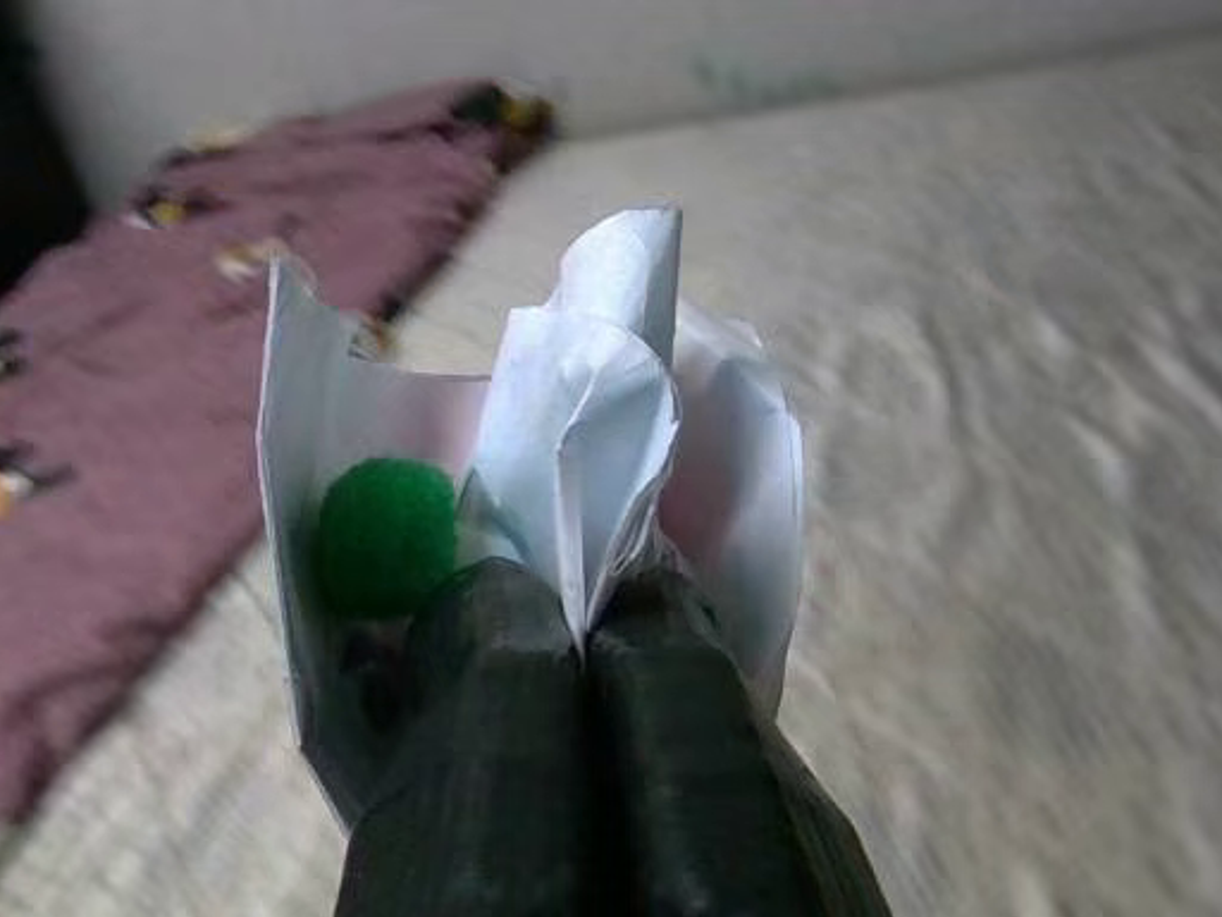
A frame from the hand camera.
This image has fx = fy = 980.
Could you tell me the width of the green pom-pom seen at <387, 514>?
Roughly 14mm.
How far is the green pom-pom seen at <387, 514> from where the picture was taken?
Around 98mm.
